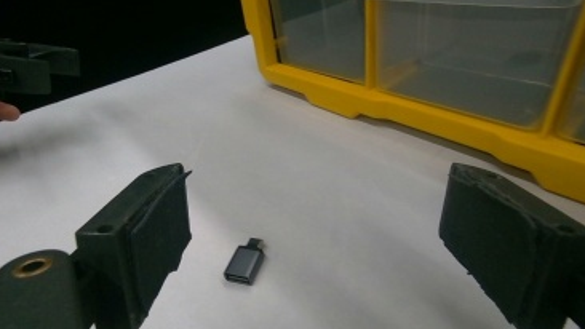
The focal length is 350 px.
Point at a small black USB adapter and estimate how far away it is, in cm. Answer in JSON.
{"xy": [243, 265], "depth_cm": 17.1}
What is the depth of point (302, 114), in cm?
30.6
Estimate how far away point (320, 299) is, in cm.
15.7
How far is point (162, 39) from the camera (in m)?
0.729
